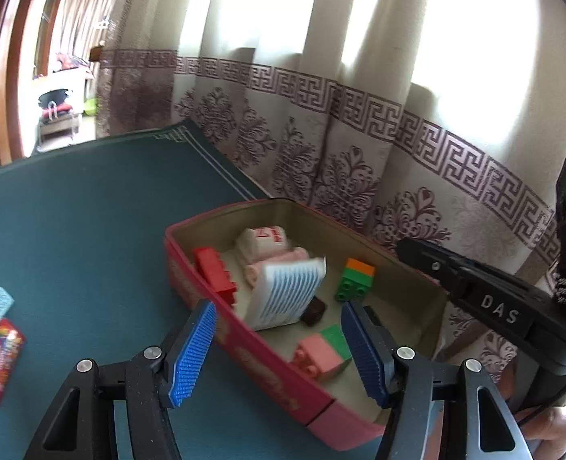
Q: Please tell me the depth of the point at (261,91) as seen from the camera. No need to be exact.
A: Measured from the camera, the point at (261,91) is 15 in away.
Q: Please tell me the depth of the point at (146,249) as seen from the camera. No need to be exact.
A: The point at (146,249) appears at a camera distance of 10 in.
Q: Would the point at (107,209) be more than 6.9 in from the camera in this shot?
A: Yes
Q: In terms of distance from the camera, does the point at (323,232) exceed the point at (199,36)?
A: No
Q: Can you tell how far the point at (483,256) is from the camera? No need to be exact.
A: Along the camera's viewing axis, the point at (483,256) is 8 in out.
Q: What depth would a depth sensor at the camera report for the point at (298,340)? No need to be exact.
A: The point at (298,340) lies at roughly 8 in from the camera.
